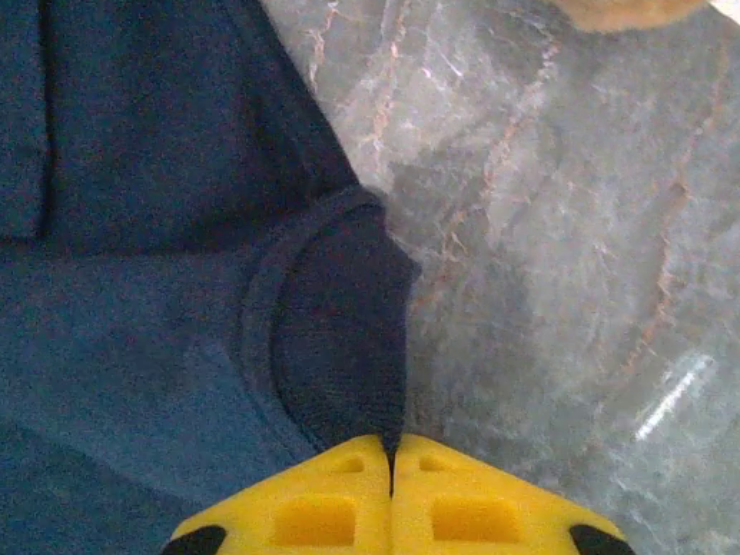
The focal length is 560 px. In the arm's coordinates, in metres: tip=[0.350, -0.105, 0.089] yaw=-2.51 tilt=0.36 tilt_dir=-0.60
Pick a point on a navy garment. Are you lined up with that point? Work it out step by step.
Navy garment: pixel (171, 281)
Where the gripper would land: (427, 343)
Gap right in the image ≈ -0.070 m
Gap up in the image ≈ 0.020 m
Image right, in the arm's axes = (cos(yaw), sin(yaw)) = (cos(-2.51), sin(-2.51)) = (-0.807, -0.590)
Image up, in the arm's axes = (-sin(yaw), cos(yaw)) = (0.590, -0.807)
Move = gap right × image right + gap up × image up = -0.070 × (-0.807, -0.590) + 0.020 × (0.590, -0.807) = (0.068, 0.025) m
New position = tip + move = (0.350, -0.105) + (0.068, 0.025) = (0.418, -0.080) m
Distance to move = √(0.068² + 0.025²) = 0.072 m
Lined up (within 0.02 m)? 0.072 ≥ 0.02, so no
